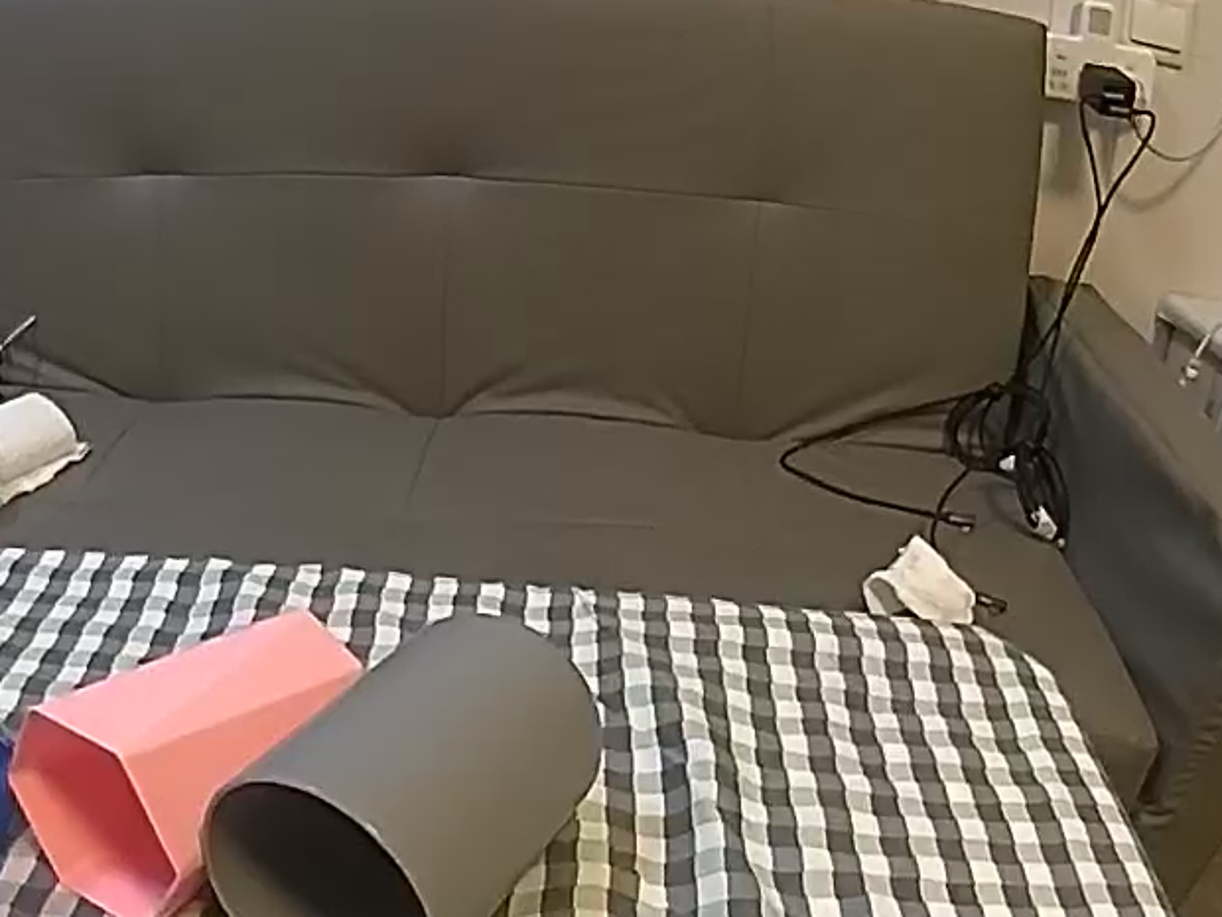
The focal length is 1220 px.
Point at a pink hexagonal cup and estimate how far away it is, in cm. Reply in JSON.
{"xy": [180, 768], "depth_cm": 30.5}
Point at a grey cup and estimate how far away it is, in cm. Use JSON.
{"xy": [401, 837], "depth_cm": 27.1}
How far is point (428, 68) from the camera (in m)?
1.08
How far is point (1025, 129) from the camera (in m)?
1.03
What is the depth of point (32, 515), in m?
0.96
